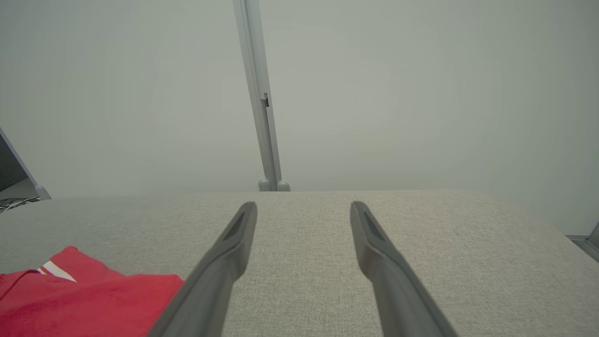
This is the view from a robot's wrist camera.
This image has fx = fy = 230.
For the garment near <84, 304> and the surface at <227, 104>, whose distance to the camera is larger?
The surface at <227, 104>
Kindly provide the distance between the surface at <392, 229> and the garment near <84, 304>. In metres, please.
0.341 m
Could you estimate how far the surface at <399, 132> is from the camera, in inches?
24.3 in
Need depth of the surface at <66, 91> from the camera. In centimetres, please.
70.6 cm
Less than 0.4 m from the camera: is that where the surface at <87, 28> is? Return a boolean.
False
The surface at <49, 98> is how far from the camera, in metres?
0.725 m
